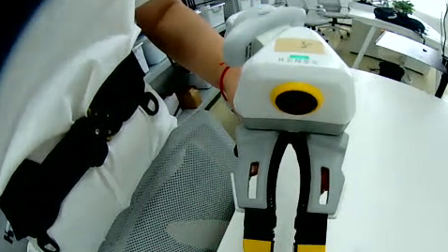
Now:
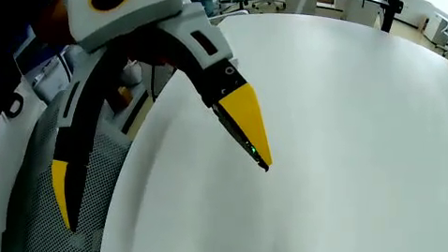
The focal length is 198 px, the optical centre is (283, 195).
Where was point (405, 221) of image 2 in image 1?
[428, 246]
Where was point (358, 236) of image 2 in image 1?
[401, 249]
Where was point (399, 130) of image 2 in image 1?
[435, 188]
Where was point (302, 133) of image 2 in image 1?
[378, 184]
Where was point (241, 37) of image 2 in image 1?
hidden
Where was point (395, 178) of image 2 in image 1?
[427, 219]
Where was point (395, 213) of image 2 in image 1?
[423, 240]
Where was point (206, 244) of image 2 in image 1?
hidden
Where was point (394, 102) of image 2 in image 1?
[435, 166]
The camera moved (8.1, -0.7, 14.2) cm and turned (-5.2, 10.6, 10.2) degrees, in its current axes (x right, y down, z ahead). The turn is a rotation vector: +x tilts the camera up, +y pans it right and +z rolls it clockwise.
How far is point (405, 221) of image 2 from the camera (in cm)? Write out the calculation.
In image 1: (428, 246)
Lens distortion: too large to triangulate
Depth by eye ~ 18.1 cm
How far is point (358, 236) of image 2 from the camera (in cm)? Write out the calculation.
In image 1: (401, 249)
Lens distortion: too large to triangulate
Depth by eye ~ 17.6 cm
